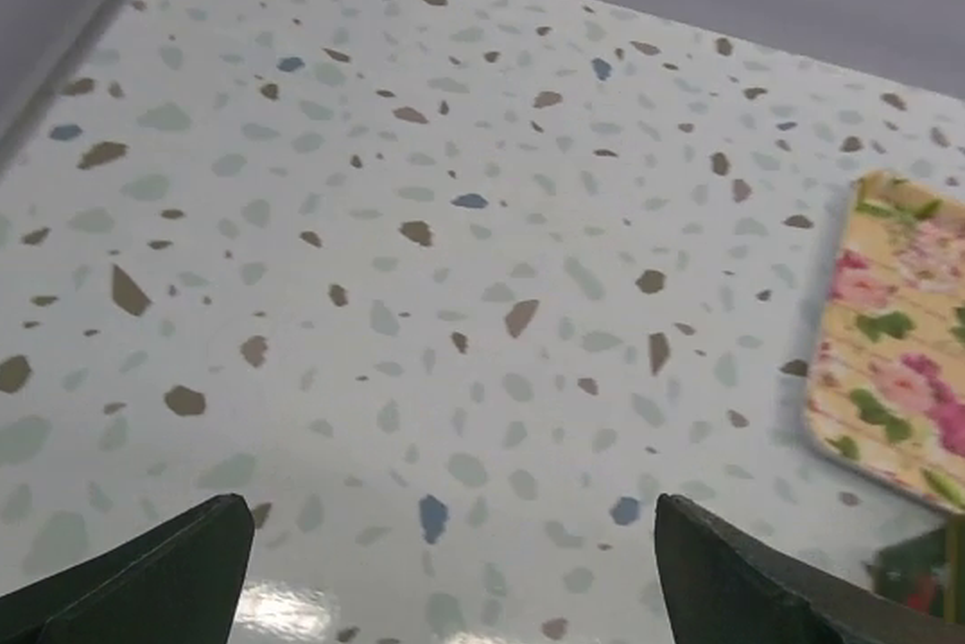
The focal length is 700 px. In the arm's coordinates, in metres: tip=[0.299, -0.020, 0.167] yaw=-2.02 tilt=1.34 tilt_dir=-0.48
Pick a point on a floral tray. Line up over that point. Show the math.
Floral tray: at (930, 375)
Where the gripper would land: (411, 639)
Gap right in the picture ≈ 0.275 m
Gap up in the picture ≈ 0.144 m
Picture right, in the arm's axes = (cos(yaw), sin(yaw)) = (cos(-2.02), sin(-2.02)) = (-0.434, -0.901)
Picture up, in the arm's axes = (-sin(yaw), cos(yaw)) = (0.901, -0.434)
Move = gap right * picture right + gap up * picture up = 0.275 * (-0.434, -0.901) + 0.144 * (0.901, -0.434) = (0.010, -0.310) m
Goal = tip + move = (0.299, -0.020) + (0.010, -0.310) = (0.309, -0.330) m
Length of the move = sqrt(0.010^2 + (-0.310)^2) = 0.310 m
Lined up before the move (within 0.02 m)? 0.310 >= 0.02, so no
